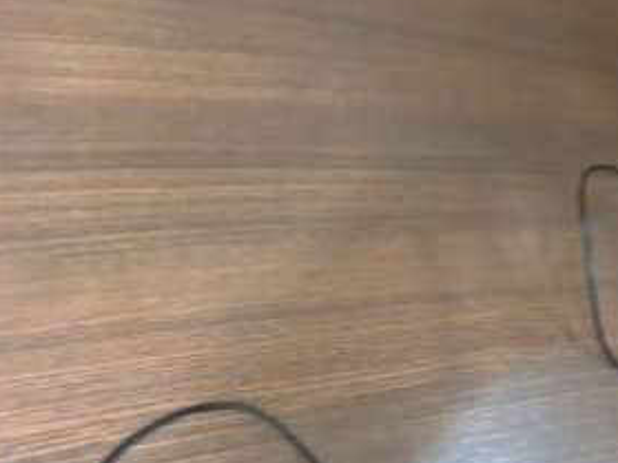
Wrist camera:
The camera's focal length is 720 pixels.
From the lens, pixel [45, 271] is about 0.390 meters away.
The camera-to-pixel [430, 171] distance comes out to 0.533 meters.
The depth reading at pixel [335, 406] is 0.420 meters.
